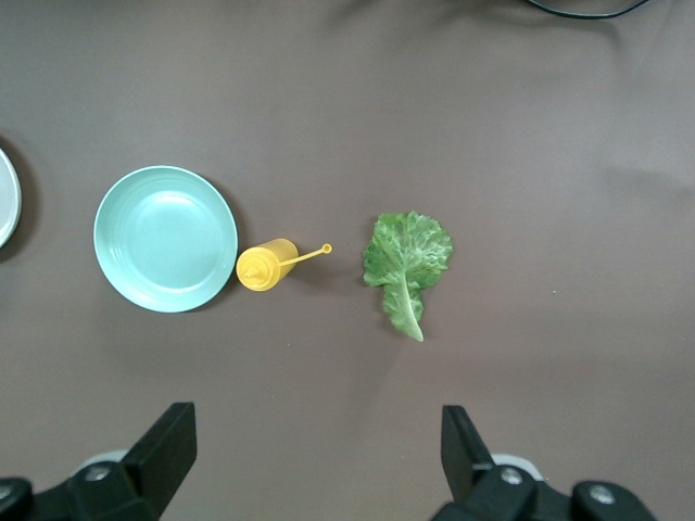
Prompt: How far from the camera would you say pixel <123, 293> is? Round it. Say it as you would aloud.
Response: Fifty-seven centimetres

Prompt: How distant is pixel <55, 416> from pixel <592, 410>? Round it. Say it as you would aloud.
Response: Eighty centimetres

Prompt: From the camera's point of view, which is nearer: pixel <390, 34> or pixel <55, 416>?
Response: Pixel <390, 34>

